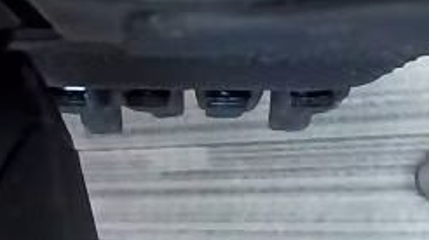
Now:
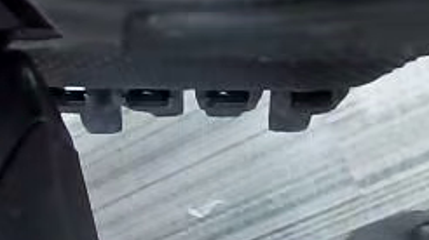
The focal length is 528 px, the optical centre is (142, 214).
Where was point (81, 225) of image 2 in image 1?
on the gripper
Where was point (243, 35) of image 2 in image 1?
on the gripper
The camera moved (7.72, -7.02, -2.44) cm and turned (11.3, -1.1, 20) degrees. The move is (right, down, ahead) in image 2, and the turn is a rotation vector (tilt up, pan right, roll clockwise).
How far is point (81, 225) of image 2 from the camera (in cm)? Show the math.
Match in image 1: it moves with the camera, so can't triangulate
Depth by eye ≈ 7.0 cm
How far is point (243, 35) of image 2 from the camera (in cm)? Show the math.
Match in image 1: it moves with the camera, so can't triangulate
Depth by eye ≈ 6.2 cm
